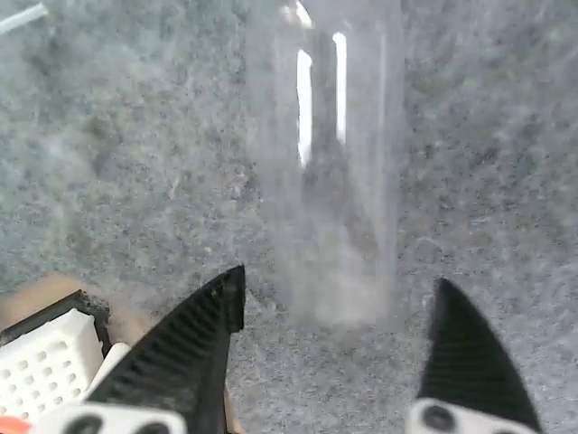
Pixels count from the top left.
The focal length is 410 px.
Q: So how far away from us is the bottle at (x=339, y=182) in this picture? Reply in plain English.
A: Somewhere near 15.9 centimetres.
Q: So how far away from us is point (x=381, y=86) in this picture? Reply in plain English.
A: Somewhere near 14.6 centimetres.
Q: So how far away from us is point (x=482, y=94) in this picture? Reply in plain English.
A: Somewhere near 14.8 centimetres.
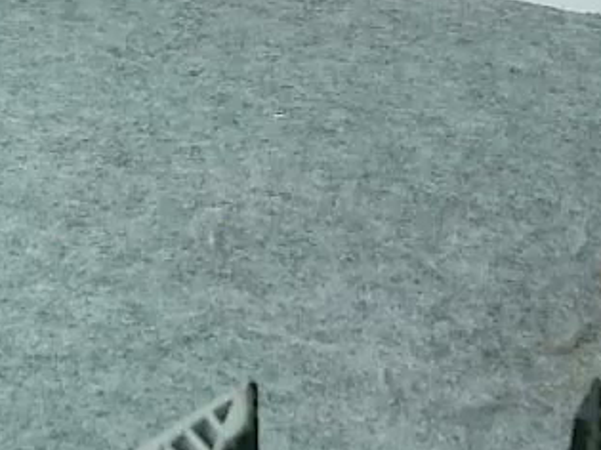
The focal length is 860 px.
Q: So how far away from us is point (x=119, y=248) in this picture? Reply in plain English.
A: Somewhere near 25.6 centimetres.
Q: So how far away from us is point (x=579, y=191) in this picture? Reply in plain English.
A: Somewhere near 27.7 centimetres.
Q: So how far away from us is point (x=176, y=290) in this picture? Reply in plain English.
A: Somewhere near 24.7 centimetres.
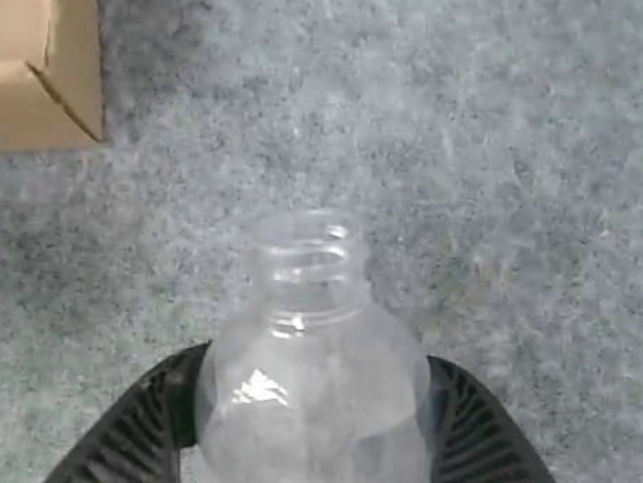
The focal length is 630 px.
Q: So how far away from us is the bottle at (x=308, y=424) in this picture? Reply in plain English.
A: Somewhere near 12.2 centimetres.
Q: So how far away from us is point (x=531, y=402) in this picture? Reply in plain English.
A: Somewhere near 19.2 centimetres.
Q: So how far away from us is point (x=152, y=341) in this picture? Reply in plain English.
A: Somewhere near 18.5 centimetres.
